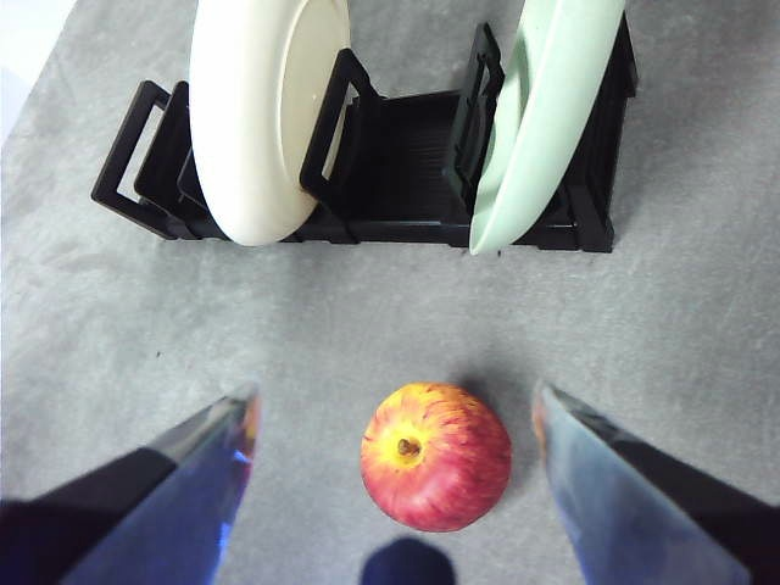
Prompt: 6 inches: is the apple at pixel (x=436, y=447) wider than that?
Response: No

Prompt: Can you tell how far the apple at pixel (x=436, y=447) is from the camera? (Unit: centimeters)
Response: 25.3 centimeters

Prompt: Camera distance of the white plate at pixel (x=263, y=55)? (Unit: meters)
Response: 0.269 meters

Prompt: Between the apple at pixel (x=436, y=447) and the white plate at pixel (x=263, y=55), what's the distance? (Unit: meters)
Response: 0.206 meters

